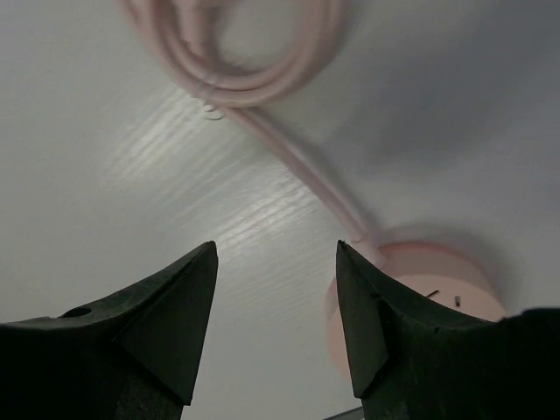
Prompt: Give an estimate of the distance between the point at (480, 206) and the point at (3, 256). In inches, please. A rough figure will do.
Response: 13 in

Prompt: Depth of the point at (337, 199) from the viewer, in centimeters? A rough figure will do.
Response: 19 cm

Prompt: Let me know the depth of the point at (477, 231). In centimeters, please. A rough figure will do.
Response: 19 cm

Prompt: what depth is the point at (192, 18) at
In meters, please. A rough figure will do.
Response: 0.16 m

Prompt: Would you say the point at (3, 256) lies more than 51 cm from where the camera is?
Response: No

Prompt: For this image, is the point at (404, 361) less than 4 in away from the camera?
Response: Yes

